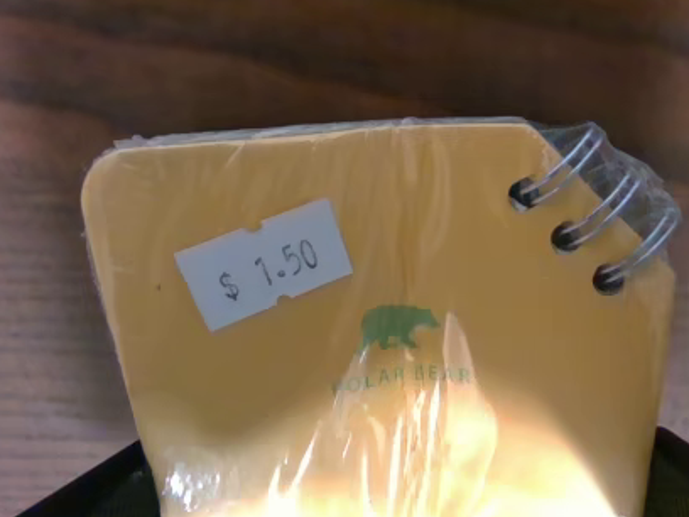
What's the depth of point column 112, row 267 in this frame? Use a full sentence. As far as I can tell, point column 112, row 267 is 7.7 cm from the camera.
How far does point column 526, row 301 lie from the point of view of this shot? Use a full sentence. Relative to the camera, point column 526, row 301 sits at a depth of 7.7 cm.
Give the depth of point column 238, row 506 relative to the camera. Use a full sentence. From where the picture was taken, point column 238, row 506 is about 8.6 cm away.
